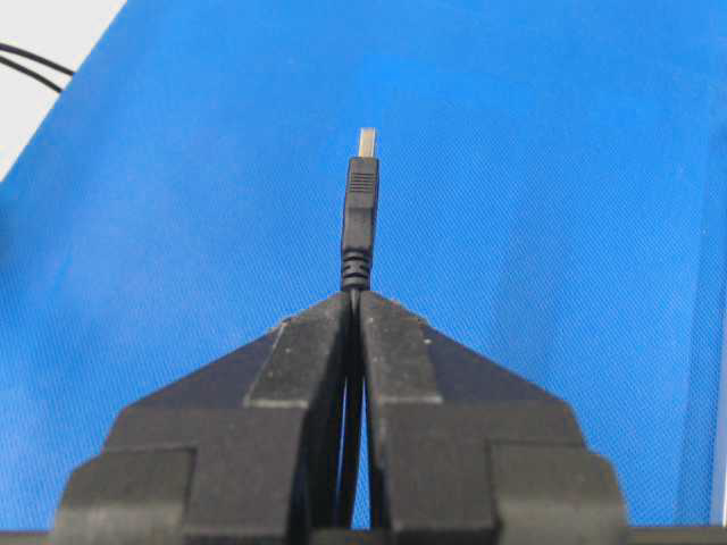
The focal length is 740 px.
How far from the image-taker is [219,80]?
0.952ft

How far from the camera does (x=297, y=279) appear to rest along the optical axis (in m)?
0.250

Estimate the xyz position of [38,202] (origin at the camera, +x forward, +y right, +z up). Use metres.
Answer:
(0.262, -0.114, 0.029)

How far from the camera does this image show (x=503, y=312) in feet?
0.804

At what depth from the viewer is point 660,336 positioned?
241mm

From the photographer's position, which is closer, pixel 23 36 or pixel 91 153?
pixel 91 153

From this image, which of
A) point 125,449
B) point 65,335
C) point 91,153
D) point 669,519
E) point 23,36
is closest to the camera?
point 125,449

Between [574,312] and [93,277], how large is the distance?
0.161 m

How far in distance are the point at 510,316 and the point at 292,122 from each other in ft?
0.364

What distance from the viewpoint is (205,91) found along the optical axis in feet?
0.943

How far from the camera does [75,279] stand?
24.8cm

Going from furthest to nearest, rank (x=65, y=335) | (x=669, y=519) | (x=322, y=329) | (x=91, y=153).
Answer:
(x=91, y=153) → (x=65, y=335) → (x=669, y=519) → (x=322, y=329)

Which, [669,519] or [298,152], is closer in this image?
[669,519]

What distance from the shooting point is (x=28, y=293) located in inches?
9.65

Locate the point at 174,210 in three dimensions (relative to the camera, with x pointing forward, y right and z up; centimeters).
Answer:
(26.2, -6.6, 2.6)

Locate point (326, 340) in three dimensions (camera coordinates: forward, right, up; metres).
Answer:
(0.114, -0.005, -0.009)

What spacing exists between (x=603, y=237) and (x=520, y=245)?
0.097 ft

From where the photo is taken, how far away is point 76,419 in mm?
225

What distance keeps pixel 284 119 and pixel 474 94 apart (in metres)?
0.074

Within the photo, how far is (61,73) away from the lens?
0.296 meters

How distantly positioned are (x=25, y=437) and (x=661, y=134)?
0.245m

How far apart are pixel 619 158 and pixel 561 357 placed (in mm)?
85
